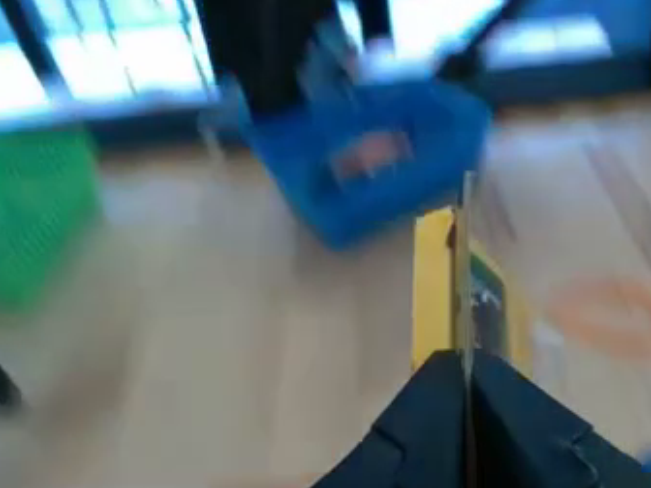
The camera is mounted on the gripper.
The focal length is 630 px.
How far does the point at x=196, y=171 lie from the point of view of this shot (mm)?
Measured from the camera, the point at x=196, y=171 is 561 mm away.
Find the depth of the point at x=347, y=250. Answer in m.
Seen from the camera, the point at x=347, y=250 lies at a depth of 0.44 m.
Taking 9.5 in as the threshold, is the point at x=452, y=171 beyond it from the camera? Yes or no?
yes
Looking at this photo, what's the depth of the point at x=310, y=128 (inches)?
The z-distance from the camera to the point at x=310, y=128 is 20 in.
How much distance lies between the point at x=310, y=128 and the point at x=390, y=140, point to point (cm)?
As the crow flies, the point at x=310, y=128 to the point at x=390, y=140 is 7 cm.
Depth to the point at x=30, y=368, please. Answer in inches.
In this image, the depth of the point at x=30, y=368 is roughly 16 in.
